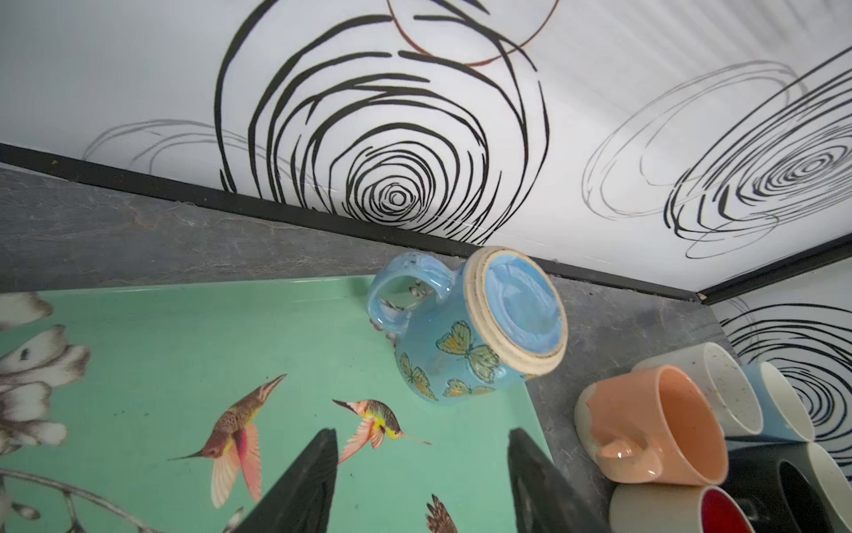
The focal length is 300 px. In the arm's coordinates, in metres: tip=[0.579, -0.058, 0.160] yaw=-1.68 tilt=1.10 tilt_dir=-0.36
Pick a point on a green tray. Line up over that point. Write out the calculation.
Green tray: at (187, 345)
Spot straight below the gripper: (326, 462)
Gap right in the picture: about -0.100 m
Gap up in the picture: about 0.061 m
Picture right, in the arm's axes = (cos(yaw), sin(yaw)) = (cos(-1.68), sin(-1.68)) = (-0.109, -0.994)
Picture up, in the arm's axes = (-sin(yaw), cos(yaw)) = (0.994, -0.109)
Move = gap right * picture right + gap up * picture up = -0.100 * (-0.109, -0.994) + 0.061 * (0.994, -0.109) = (0.072, 0.093) m
Target = tip + move = (0.579, -0.058) + (0.072, 0.093) = (0.651, 0.035) m
Length of the move = sqrt(0.072^2 + 0.093^2) = 0.118 m
Lined up to begin with (within 0.02 m)? 0.118 >= 0.02, so no
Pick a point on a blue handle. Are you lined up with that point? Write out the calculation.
Blue handle: at (418, 265)
Spot straight below the gripper: (326, 462)
Gap right in the picture: about 0.022 m
Gap up in the picture: about 0.098 m
Picture right, in the arm's axes = (cos(yaw), sin(yaw)) = (cos(-1.68), sin(-1.68)) = (-0.109, -0.994)
Picture up, in the arm's axes = (-sin(yaw), cos(yaw)) = (0.994, -0.109)
Move = gap right * picture right + gap up * picture up = 0.022 * (-0.109, -0.994) + 0.098 * (0.994, -0.109) = (0.095, -0.033) m
Target = tip + move = (0.579, -0.058) + (0.095, -0.033) = (0.674, -0.091) m
Length of the move = sqrt(0.095^2 + (-0.033)^2) = 0.101 m
Lined up (within 0.02 m)? 0.101 >= 0.02, so no
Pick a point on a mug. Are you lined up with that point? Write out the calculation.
Mug: at (649, 430)
Spot straight below the gripper: (326, 462)
Gap right in the picture: about 0.246 m
Gap up in the picture: about 0.021 m
Picture right, in the arm's axes = (cos(yaw), sin(yaw)) = (cos(-1.68), sin(-1.68)) = (-0.109, -0.994)
Picture up, in the arm's axes = (-sin(yaw), cos(yaw)) = (0.994, -0.109)
Move = gap right * picture right + gap up * picture up = 0.246 * (-0.109, -0.994) + 0.021 * (0.994, -0.109) = (-0.006, -0.247) m
Target = tip + move = (0.579, -0.058) + (-0.006, -0.247) = (0.573, -0.305) m
Length of the move = sqrt((-0.006)^2 + (-0.247)^2) = 0.247 m
Lined up (within 0.02 m)? 0.247 >= 0.02, so no
